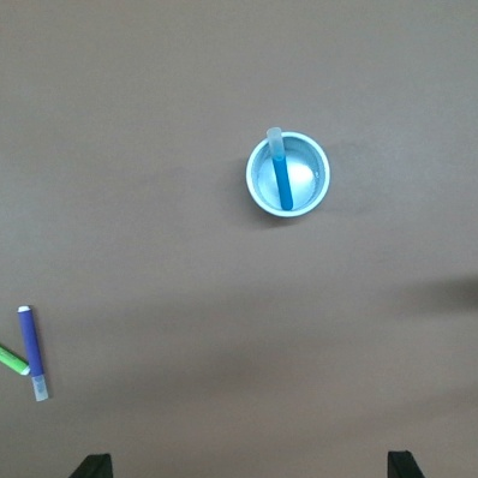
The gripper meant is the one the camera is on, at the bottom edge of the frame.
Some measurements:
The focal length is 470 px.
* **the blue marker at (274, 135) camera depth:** 48.7 cm
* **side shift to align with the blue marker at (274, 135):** 0.7 cm right
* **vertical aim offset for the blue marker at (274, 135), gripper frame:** 18.3 cm up
